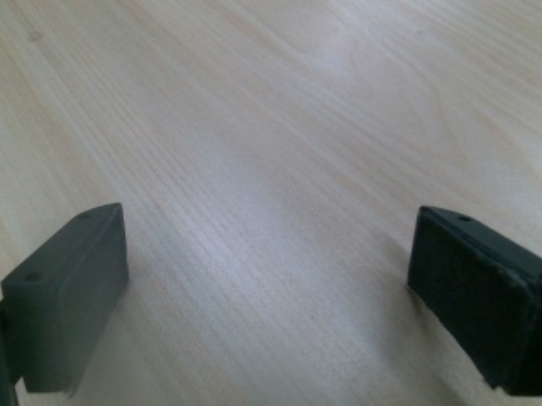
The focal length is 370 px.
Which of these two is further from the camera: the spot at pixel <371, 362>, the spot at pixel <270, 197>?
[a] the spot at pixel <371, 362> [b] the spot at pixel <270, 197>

[b]

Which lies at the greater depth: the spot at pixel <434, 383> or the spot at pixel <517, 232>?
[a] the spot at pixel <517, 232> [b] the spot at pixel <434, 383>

[a]

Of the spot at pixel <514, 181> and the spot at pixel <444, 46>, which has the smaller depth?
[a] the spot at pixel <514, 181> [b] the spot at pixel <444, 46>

[a]

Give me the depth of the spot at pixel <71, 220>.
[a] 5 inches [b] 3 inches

[b]

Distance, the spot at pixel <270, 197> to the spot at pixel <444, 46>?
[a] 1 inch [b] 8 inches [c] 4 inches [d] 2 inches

[c]

